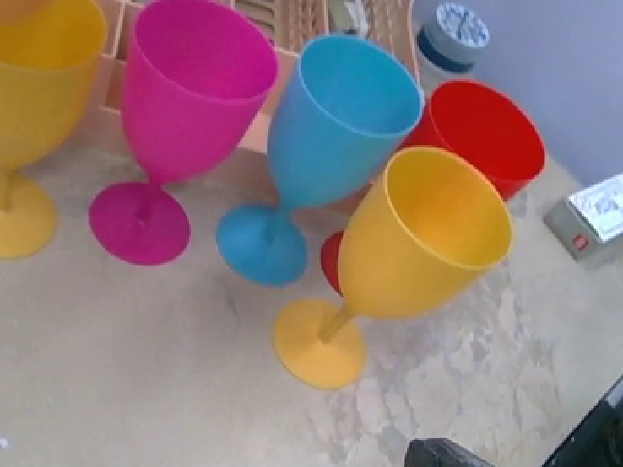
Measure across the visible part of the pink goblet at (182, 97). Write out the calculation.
Actual span ≈ 18.3 cm
Edge pixels: (106, 249), (228, 7)
Span in pixels = √((228 − 106)² + (249 − 7)²) = 271 px
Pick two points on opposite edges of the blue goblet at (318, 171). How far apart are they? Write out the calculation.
Actual span ≈ 18.4 cm
Edge pixels: (264, 284), (378, 47)
Span in pixels = √((378 − 264)² + (284 − 47)²) = 263 px
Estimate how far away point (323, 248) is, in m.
0.583
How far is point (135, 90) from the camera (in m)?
0.395
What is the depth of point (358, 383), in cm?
52.9
